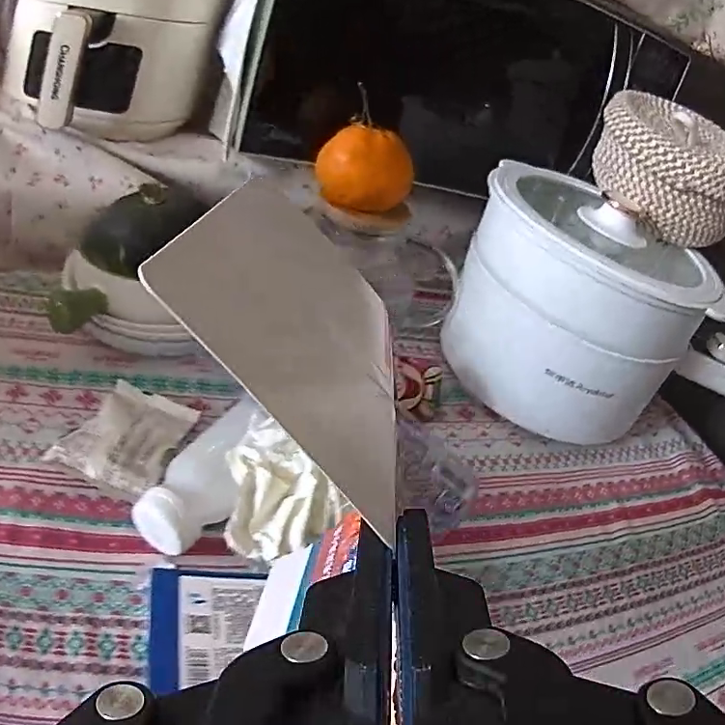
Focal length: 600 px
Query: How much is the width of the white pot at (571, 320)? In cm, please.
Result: around 20.4cm
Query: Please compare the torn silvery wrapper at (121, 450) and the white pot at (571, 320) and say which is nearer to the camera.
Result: the torn silvery wrapper
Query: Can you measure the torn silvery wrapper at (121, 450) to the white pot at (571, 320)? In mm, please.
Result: around 337mm
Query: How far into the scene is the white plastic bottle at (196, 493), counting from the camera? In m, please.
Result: around 0.328m
